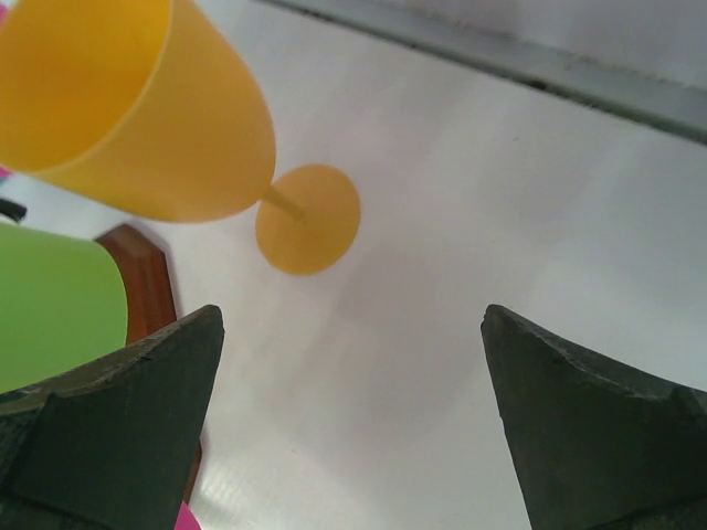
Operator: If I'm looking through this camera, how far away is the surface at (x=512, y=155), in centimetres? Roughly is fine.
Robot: 25 cm
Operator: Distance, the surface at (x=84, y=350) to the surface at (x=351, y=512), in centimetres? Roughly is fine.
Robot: 16 cm
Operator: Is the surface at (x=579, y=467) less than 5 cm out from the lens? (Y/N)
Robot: N
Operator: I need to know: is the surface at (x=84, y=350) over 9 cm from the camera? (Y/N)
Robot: Y
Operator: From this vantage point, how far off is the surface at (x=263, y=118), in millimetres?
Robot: 167 mm
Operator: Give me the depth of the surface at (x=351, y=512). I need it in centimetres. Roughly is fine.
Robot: 23 cm
